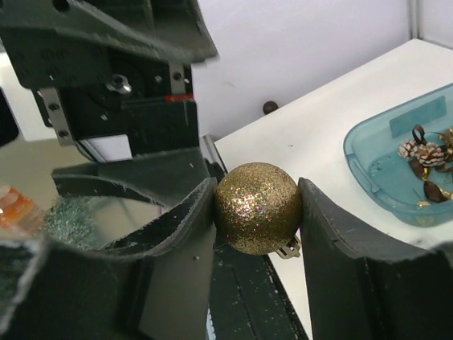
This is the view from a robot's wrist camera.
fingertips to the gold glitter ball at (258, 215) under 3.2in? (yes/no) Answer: yes
